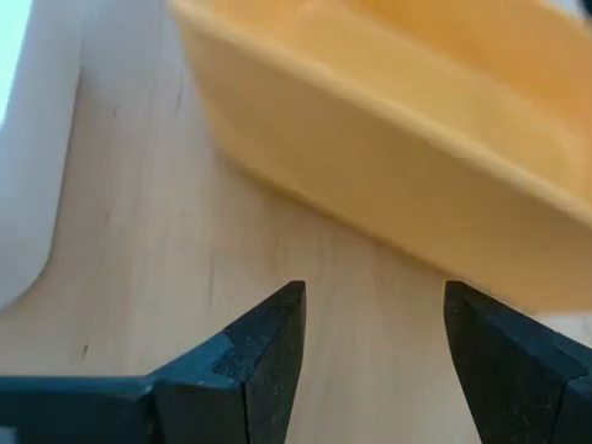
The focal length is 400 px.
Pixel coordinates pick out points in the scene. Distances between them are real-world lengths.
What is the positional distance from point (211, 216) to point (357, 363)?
7.8 centimetres

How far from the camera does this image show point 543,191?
85 mm

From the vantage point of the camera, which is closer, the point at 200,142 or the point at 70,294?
the point at 70,294

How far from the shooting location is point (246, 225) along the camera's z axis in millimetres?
158

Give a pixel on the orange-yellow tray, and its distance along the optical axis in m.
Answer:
[455,160], 0.089 m

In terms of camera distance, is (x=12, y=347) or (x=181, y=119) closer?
(x=12, y=347)

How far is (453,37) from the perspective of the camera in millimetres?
207

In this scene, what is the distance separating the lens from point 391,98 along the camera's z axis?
0.651 ft

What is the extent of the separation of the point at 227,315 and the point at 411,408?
0.245 feet

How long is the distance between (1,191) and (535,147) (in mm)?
237

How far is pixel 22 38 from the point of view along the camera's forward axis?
0.17 meters

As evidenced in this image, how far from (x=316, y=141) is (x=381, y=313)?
0.08 metres

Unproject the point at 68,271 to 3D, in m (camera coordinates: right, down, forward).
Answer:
(-0.075, 0.017, 0.141)

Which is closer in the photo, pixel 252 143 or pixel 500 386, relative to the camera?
pixel 500 386

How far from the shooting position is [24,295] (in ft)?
0.45

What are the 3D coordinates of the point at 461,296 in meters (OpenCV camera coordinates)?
(0.039, 0.018, 0.091)

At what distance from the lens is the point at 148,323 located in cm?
13.8

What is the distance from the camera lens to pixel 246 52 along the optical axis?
91 mm
